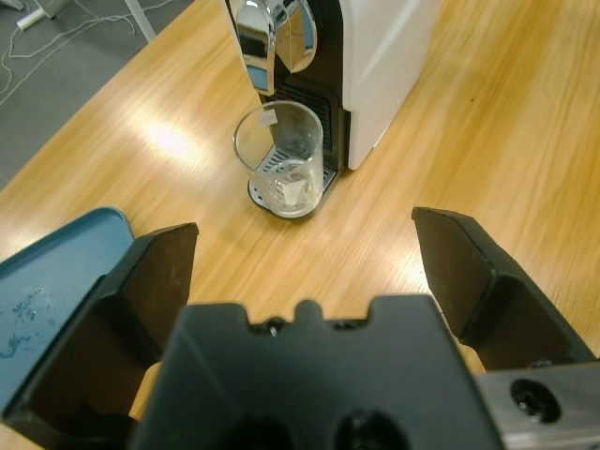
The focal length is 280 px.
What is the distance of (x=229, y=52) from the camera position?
42.3cm

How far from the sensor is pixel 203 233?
1.051 ft

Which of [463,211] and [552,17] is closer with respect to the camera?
[463,211]

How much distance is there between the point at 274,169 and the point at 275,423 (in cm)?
28.8

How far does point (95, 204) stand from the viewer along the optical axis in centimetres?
34.9

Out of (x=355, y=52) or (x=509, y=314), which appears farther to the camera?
(x=355, y=52)

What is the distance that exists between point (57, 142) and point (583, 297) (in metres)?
0.662

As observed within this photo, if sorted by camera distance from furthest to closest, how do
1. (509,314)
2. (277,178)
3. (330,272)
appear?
(330,272), (277,178), (509,314)

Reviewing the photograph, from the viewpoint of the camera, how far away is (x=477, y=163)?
1.032 ft

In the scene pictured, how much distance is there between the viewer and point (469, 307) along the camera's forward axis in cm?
7.8

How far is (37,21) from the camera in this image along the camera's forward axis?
6.253 ft

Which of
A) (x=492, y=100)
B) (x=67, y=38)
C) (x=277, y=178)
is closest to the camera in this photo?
(x=277, y=178)

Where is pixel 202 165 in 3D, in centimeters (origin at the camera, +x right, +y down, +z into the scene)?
(-13.1, -9.9, 35.4)

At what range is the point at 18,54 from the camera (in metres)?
1.787

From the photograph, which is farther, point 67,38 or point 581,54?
point 67,38

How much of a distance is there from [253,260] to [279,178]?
0.110 m

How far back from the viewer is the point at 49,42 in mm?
1780

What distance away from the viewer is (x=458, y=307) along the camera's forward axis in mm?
83

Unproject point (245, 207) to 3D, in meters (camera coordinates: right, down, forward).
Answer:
(-0.072, -0.042, 0.326)

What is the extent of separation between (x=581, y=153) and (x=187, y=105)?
495 millimetres

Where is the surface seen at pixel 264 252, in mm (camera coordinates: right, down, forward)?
(-45, 10, 304)

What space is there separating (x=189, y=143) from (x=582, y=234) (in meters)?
0.459

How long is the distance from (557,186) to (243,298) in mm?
356
